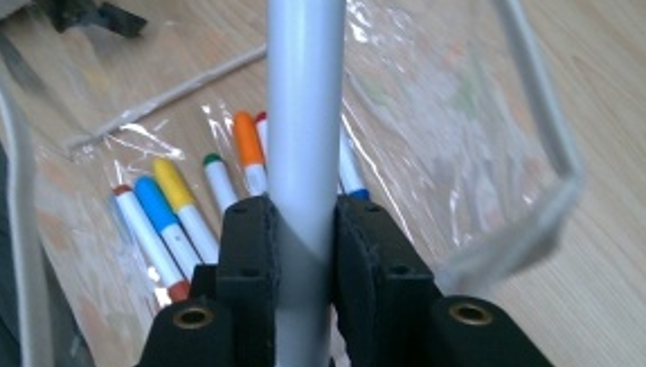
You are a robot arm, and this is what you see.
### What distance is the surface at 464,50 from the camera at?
40 centimetres

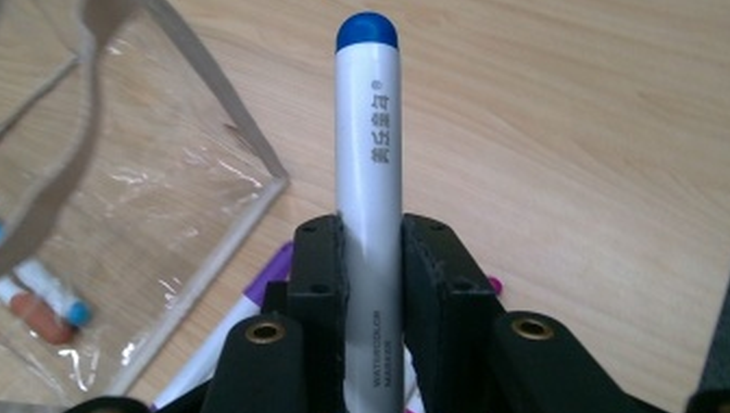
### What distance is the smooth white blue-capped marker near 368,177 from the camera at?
10 centimetres

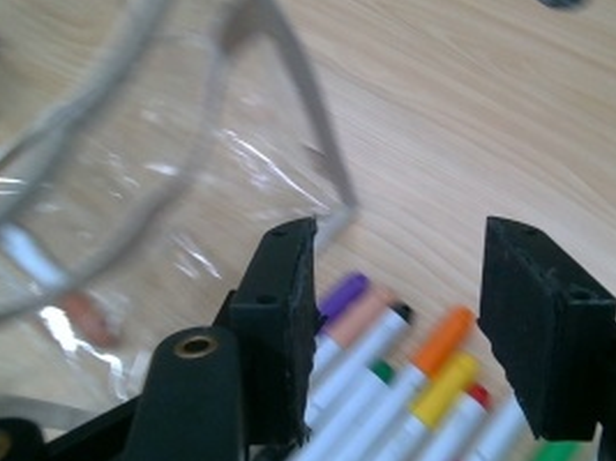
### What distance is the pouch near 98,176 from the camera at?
39 centimetres

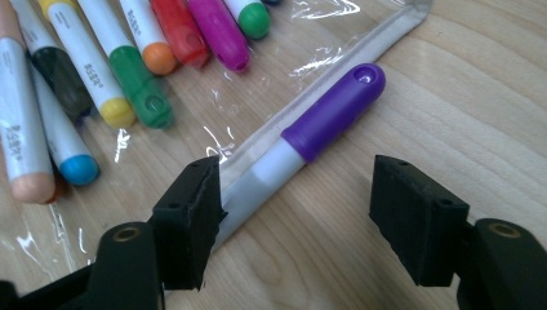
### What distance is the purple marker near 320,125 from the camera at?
11 centimetres

